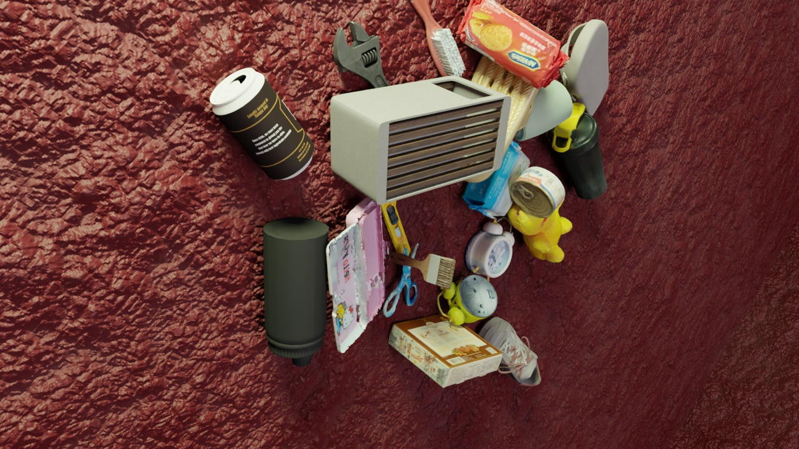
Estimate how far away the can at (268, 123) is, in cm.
69.2
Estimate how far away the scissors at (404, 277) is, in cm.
97.8
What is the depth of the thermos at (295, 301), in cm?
79.2
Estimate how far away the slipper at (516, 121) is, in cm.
95.3
